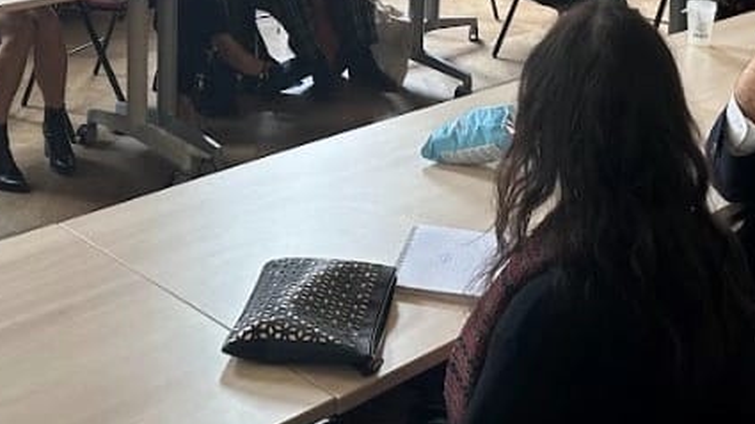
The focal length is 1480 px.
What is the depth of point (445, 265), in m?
2.23
